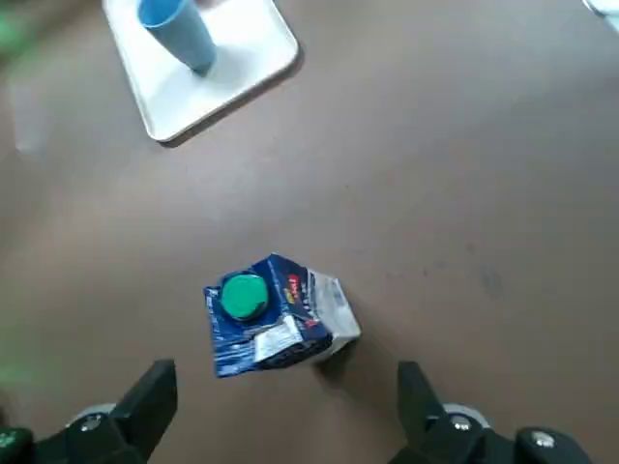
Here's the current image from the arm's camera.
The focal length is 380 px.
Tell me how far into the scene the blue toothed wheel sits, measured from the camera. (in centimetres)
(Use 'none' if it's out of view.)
none
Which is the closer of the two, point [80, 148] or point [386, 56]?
point [386, 56]
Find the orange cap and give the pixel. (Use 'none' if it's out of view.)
none
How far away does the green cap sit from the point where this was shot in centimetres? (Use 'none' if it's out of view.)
26.9 cm
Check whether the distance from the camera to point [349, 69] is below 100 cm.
yes
